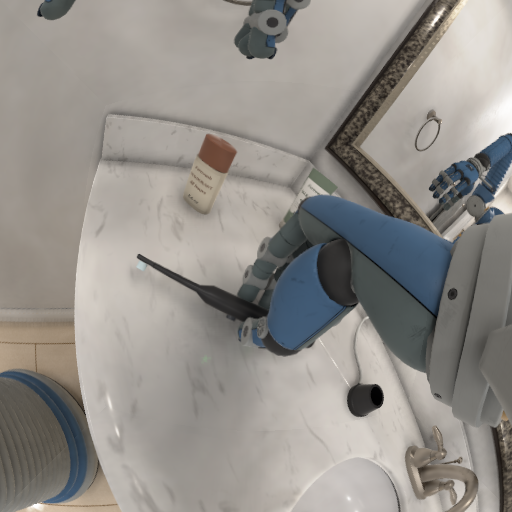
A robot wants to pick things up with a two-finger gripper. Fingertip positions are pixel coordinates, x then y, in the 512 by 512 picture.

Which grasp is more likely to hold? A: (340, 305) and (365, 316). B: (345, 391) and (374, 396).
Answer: B

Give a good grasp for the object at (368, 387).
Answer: [[352, 423], [368, 381]]

